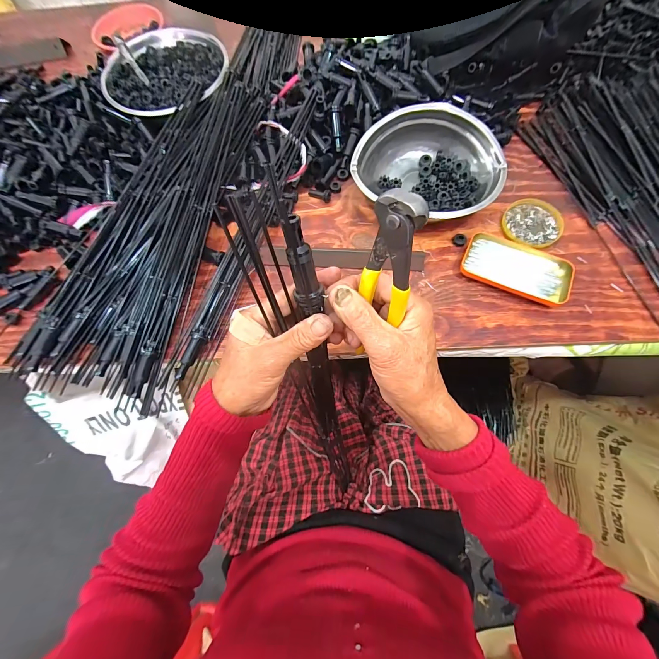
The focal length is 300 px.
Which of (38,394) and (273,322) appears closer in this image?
(273,322)

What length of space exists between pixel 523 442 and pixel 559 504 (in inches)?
7.57

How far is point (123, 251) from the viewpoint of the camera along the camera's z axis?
1.499 ft

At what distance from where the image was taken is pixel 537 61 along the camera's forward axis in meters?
0.537

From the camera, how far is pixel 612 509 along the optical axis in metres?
0.687

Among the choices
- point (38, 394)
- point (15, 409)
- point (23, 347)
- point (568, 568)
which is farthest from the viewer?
point (15, 409)

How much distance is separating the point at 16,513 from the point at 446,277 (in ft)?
5.648

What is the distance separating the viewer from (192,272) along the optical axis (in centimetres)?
45.8

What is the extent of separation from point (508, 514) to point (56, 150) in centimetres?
80.4

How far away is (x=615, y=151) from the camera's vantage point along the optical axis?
0.489 m

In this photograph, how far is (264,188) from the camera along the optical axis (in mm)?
479

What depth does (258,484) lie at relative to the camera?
1.502 feet

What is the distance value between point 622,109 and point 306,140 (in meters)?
0.517

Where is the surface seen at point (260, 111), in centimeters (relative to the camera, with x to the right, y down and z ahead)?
(-12.1, -38.6, 53.9)

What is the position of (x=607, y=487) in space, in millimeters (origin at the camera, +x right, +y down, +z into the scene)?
(646, 367, 708)

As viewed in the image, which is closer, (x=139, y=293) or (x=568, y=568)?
(x=568, y=568)

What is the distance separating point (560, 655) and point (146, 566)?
1.070 feet

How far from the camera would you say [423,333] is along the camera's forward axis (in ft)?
0.765

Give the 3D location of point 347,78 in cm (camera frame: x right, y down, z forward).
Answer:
(3.2, -44.5, 54.0)

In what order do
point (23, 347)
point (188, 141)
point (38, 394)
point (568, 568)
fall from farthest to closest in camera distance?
point (38, 394) → point (188, 141) → point (23, 347) → point (568, 568)

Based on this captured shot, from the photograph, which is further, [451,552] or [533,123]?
[533,123]

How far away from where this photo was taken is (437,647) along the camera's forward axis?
0.714 ft

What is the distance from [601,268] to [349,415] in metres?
0.449
